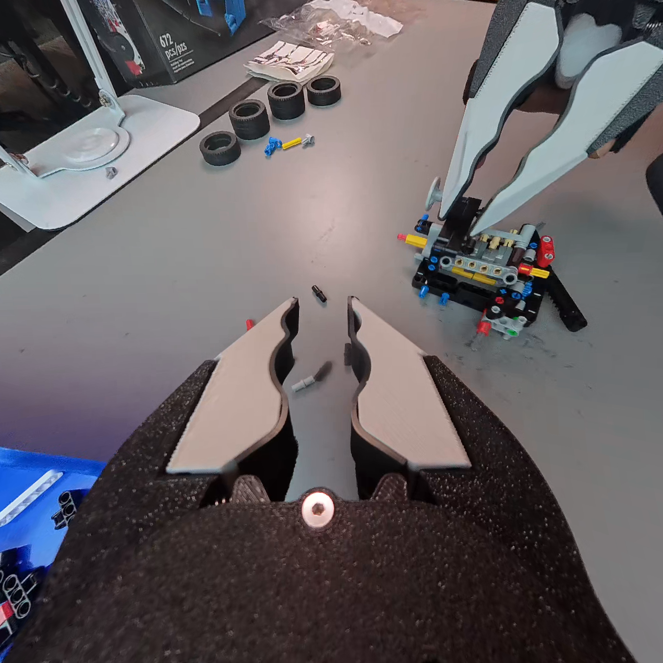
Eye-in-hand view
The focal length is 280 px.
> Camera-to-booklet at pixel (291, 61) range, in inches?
15.3
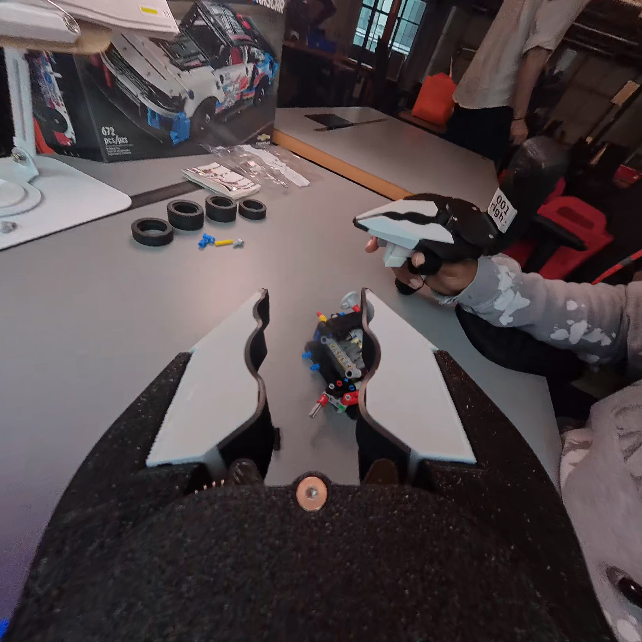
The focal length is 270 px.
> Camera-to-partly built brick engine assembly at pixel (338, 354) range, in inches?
9.5
